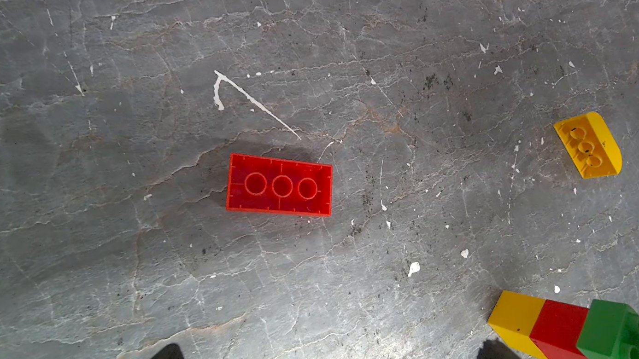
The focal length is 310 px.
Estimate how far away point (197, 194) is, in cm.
19.2
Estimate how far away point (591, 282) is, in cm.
31.0
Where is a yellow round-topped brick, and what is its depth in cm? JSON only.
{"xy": [587, 146], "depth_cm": 30.6}
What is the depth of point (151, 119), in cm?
18.8
